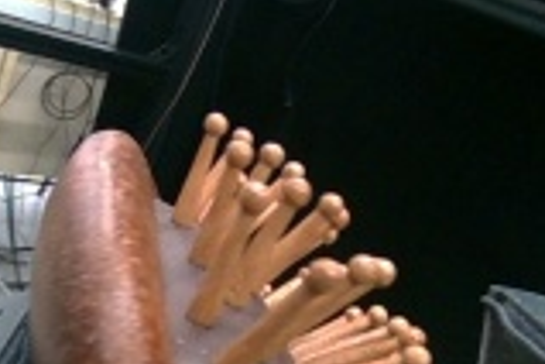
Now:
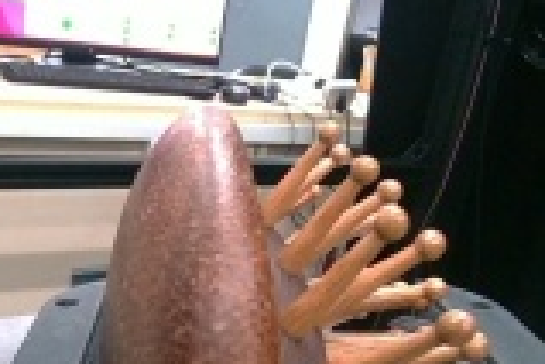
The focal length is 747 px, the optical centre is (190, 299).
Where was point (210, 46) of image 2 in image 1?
out of view
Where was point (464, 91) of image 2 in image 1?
[212, 3]
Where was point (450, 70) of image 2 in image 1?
out of view
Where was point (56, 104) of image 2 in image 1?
out of view
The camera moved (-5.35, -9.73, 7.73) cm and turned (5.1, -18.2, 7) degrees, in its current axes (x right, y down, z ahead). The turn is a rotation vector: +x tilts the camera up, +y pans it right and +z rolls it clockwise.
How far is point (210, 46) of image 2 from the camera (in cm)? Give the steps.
In image 1: out of view, so can't triangulate
Depth ~ 169.6 cm
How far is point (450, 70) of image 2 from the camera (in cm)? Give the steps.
In image 1: out of view, so can't triangulate
Depth ~ 128.7 cm
